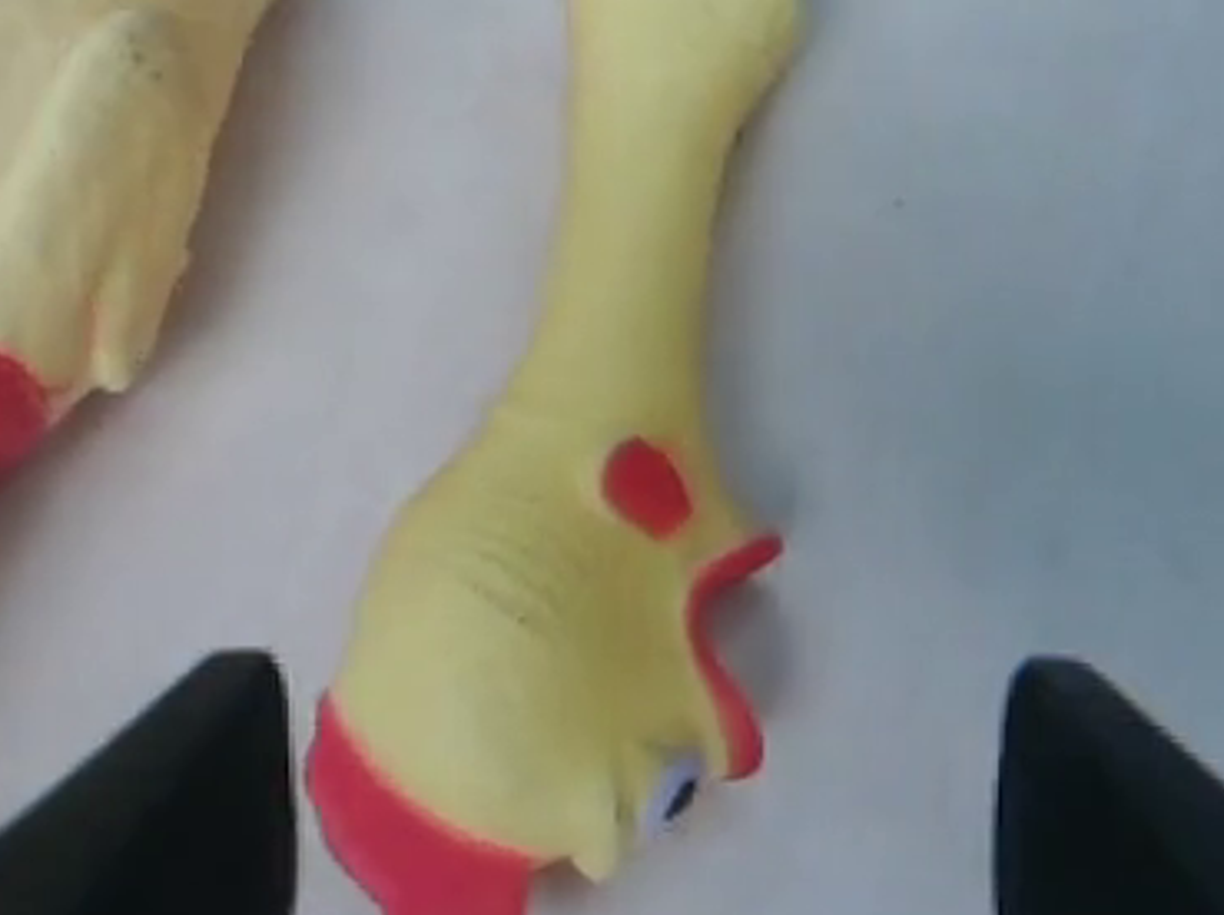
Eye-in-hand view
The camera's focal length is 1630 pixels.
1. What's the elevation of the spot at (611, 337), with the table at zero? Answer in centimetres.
~2.6 centimetres.
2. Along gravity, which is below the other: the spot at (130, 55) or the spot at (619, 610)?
The spot at (619, 610).
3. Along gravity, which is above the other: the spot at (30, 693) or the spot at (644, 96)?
The spot at (644, 96).
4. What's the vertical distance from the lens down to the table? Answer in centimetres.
~23.9 centimetres.
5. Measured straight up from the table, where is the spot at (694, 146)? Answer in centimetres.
~2.3 centimetres.
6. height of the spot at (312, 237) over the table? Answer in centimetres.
~0.0 centimetres.
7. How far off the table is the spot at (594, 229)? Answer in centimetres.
~2.5 centimetres.
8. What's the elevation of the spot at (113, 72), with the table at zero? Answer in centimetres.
~5.2 centimetres.
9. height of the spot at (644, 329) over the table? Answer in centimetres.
~2.4 centimetres.
